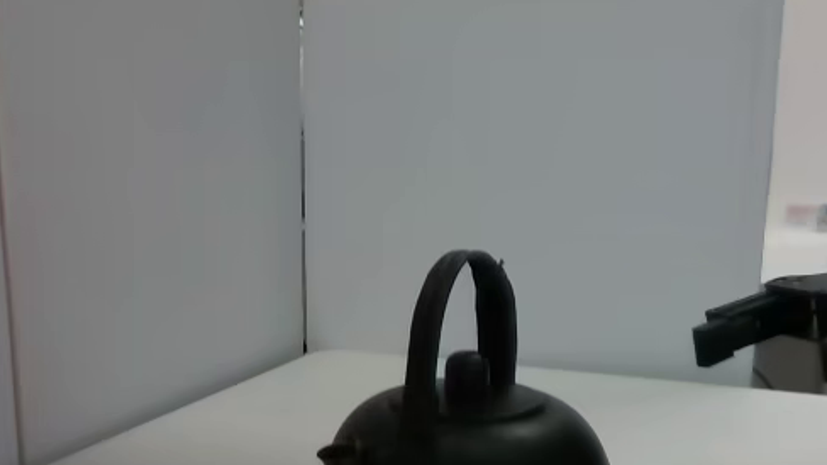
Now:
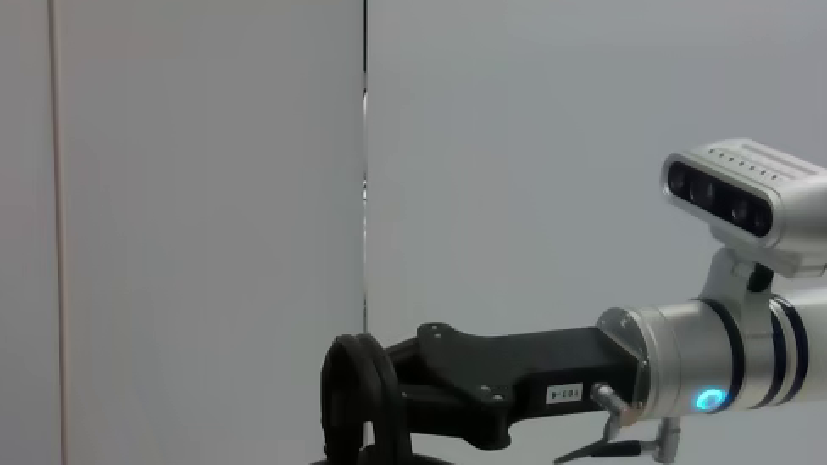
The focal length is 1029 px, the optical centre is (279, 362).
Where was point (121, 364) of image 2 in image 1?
[60, 197]
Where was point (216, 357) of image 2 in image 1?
[155, 190]
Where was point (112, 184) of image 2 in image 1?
[42, 7]
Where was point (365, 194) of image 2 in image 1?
[301, 19]
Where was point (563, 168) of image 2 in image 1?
out of view
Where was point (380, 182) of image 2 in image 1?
[317, 6]
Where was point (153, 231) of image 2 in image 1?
[86, 58]
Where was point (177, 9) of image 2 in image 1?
out of view
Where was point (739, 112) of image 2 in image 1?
out of view
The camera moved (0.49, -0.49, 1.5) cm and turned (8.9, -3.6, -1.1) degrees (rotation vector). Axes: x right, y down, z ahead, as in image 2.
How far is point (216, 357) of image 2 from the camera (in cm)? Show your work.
In image 1: (155, 190)
Lens distortion: small
Without the rotation = (155, 190) rotated by (-8.9, 3.6, 1.1) degrees = (223, 350)
Parallax in x = 223 - 216 = 7 px, too small to triangulate
Depth ~ 76.7 cm
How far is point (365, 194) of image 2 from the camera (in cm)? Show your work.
In image 1: (301, 19)
Lens distortion: small
Without the rotation = (301, 19) rotated by (-8.9, 3.6, 1.1) degrees = (369, 189)
Parallax in y = 189 - 194 = -5 px, too small to triangulate
Depth ~ 94.5 cm
